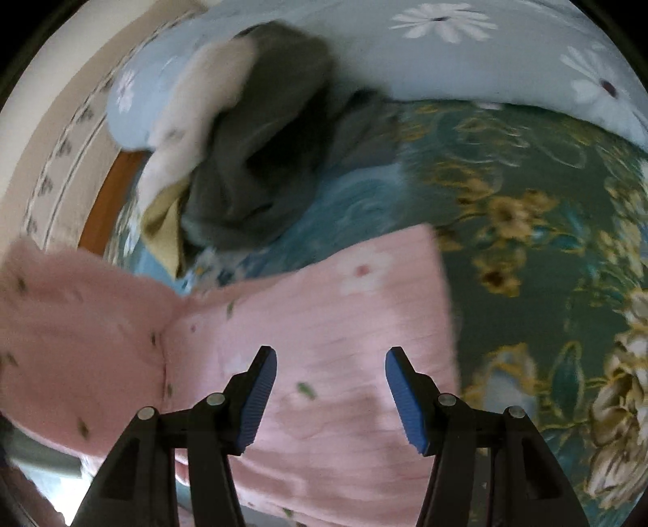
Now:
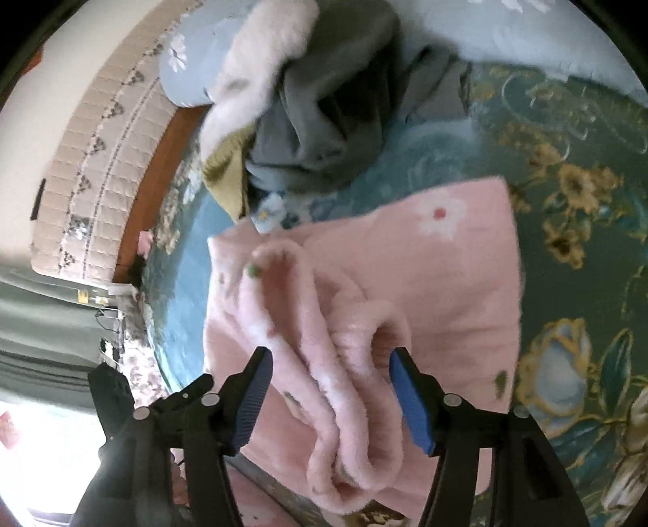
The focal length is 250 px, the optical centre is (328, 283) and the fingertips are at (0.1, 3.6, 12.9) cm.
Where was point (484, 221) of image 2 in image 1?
[410, 272]
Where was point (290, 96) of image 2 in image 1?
[223, 148]
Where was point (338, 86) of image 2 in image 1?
[269, 140]
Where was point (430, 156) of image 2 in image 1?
[359, 205]
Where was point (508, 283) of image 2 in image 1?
[437, 329]
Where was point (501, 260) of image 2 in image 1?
[429, 308]
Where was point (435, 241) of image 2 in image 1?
[360, 298]
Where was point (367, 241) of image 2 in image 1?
[293, 302]
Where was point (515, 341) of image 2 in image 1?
[451, 380]
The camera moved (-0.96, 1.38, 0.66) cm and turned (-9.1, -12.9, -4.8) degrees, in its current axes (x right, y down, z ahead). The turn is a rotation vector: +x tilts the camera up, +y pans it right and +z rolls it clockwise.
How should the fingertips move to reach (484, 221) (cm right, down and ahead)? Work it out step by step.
Same point in image 1: (410, 272)
Lens distortion: too large to triangulate
Depth: about 12.7 cm
Right of the camera: about 9.5 cm
Down from the camera: about -3.8 cm
Offset = (right, down, depth) - fingertips = (9.5, -3.8, 12.7) - (0.1, 3.6, 12.9) = (9.4, -7.4, -0.2) cm
Between the fingers? no
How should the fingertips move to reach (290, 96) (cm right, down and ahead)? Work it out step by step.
Same point in image 1: (223, 148)
Lens distortion: too large to triangulate
Depth: about 17.6 cm
Right of the camera: about -3.4 cm
Down from the camera: about -16.8 cm
Offset = (right, down, depth) - fingertips = (-3.4, -16.8, 17.6) - (0.1, 3.6, 12.9) = (-3.5, -20.4, 4.7) cm
Between the fingers? no
